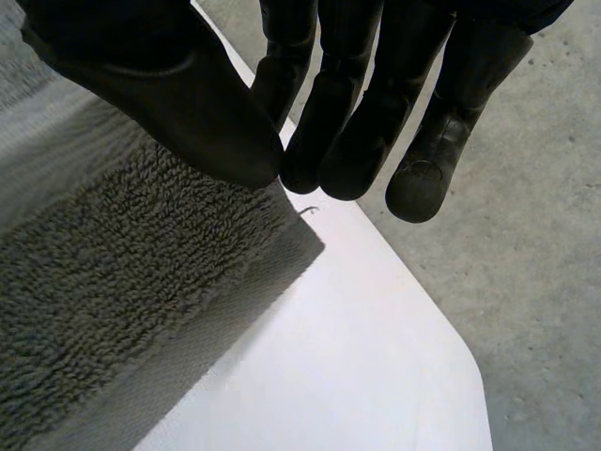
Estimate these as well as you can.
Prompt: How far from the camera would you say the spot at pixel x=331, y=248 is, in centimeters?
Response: 37.1cm

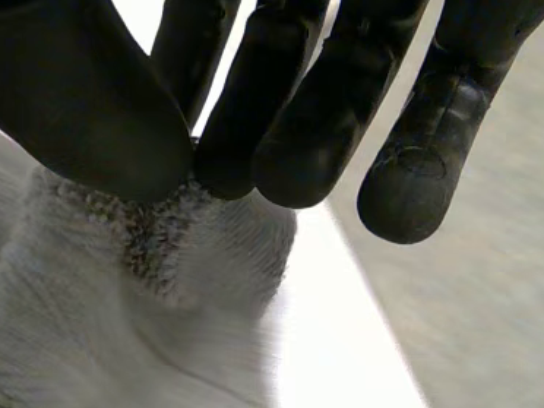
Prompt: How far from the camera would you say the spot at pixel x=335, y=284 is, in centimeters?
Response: 62.5cm

